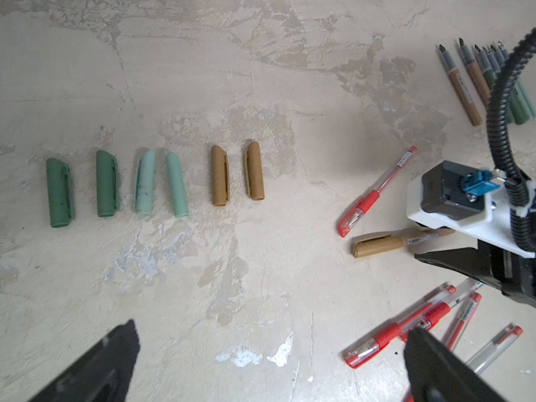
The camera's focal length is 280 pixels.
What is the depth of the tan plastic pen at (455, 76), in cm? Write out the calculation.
Actual span ≈ 12.3 cm
Endpoints: (440, 44), (478, 125)
Span in pixels = √((478 − 440)² + (125 − 44)²) = 89 px
Depth = focal length × actual span ÷ span in pixels = 280 × 12.3 ÷ 89 = 38.7 cm
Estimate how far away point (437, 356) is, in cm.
7.9
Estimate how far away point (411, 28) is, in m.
0.417
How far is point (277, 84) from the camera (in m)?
0.338
